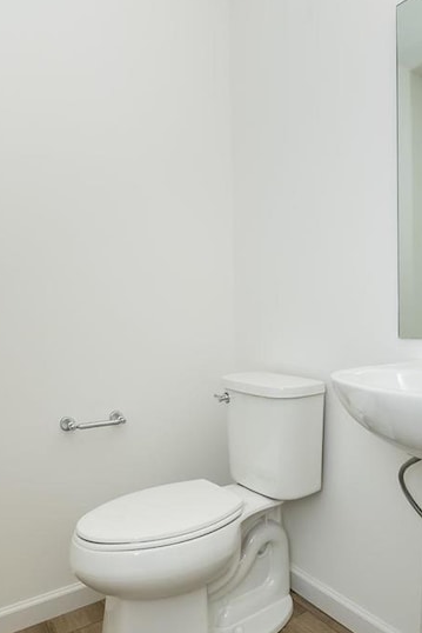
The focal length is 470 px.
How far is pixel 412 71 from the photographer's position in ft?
4.11

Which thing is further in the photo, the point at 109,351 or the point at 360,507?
the point at 109,351

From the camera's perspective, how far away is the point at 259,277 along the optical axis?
182 centimetres

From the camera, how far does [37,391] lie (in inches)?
61.8

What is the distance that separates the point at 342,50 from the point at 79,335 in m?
1.24

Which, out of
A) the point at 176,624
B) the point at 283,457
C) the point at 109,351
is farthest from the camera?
the point at 109,351

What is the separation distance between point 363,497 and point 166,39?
176 cm

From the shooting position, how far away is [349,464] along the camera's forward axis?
4.67ft

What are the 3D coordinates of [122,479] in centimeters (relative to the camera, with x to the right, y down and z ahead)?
(-31, 59, 171)

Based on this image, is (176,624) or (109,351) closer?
(176,624)

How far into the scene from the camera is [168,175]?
1.83 meters

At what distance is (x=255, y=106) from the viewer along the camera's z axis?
6.02 ft

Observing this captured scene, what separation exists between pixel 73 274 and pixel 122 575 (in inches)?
37.1

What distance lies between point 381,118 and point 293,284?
583 mm

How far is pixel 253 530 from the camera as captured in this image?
4.85 ft

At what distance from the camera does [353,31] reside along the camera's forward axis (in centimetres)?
142

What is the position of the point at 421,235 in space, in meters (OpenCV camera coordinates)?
(0.57, -0.21, 1.24)

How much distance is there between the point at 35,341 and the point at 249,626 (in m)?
1.10

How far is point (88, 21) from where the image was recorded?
1.68 meters

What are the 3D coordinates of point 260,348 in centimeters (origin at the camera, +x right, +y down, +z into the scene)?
(19, 13, 181)

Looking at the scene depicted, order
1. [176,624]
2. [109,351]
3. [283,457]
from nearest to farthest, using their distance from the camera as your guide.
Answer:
1. [176,624]
2. [283,457]
3. [109,351]

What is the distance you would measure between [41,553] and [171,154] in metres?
1.47
